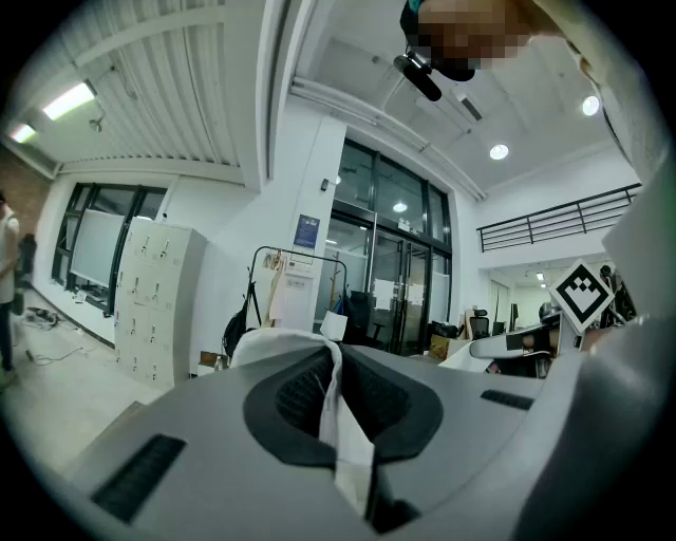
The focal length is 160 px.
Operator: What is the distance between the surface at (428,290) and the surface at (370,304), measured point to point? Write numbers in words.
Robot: one hundred sixty-eight centimetres
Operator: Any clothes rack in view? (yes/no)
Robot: yes
